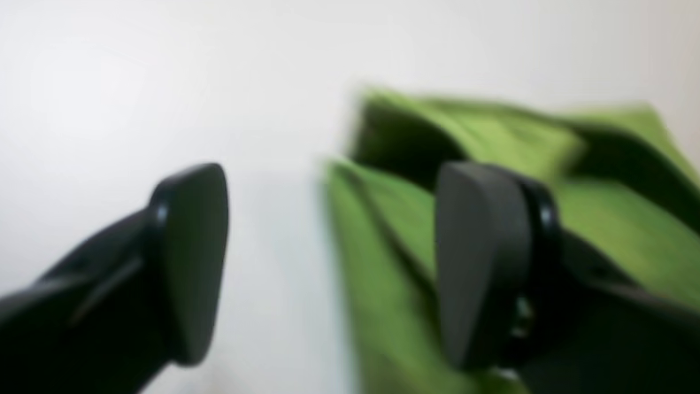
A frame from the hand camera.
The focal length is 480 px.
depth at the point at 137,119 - 18.7 cm
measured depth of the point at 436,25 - 26.7 cm
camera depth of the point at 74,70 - 18.2 cm
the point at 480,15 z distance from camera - 28.2 cm
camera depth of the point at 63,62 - 18.1 cm
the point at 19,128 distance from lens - 16.9 cm
